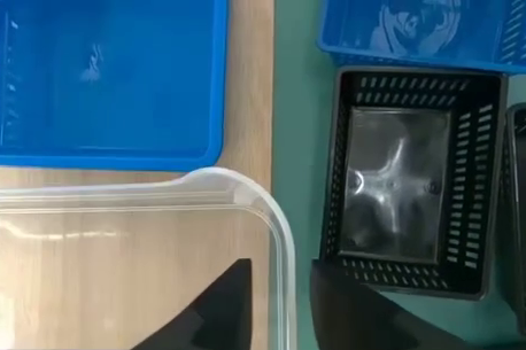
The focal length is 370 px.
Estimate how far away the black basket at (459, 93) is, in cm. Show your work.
Real span ≈ 16.0 cm
Opposite edges: (402, 291), (423, 69)
Span in pixels = sqrt((423 - 402)^2 + (291 - 69)^2) = 223 px
Distance = focal length * real span / span in pixels = 370 * 16.0 / 223 = 26.5 cm
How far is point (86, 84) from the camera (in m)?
0.262
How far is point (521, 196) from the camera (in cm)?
29.2
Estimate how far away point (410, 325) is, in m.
0.067
